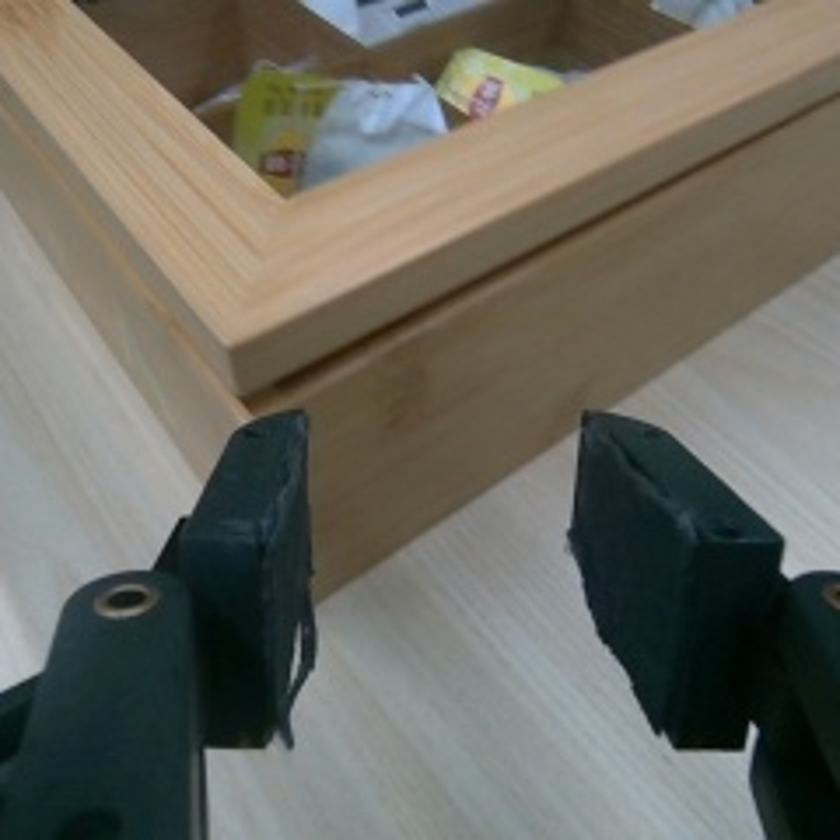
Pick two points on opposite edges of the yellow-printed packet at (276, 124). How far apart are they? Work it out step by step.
True size ≈ 1.7 cm
Opposite edges: (238, 109), (310, 138)
Apparent size = sqrt((310 - 238)^2 + (138 - 109)^2) = 78 px
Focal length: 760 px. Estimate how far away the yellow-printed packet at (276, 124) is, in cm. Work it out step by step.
Distance from the camera = focal length * true size / apparent size = 760 * 1.7 / 78 = 16.6 cm
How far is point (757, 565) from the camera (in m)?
0.067
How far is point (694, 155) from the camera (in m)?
0.144
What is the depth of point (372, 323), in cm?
11.8
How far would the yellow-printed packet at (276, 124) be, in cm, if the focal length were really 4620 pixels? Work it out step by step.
Distance from the camera = focal length * true size / apparent size = 4620 * 1.7 / 78 = 100.7 cm
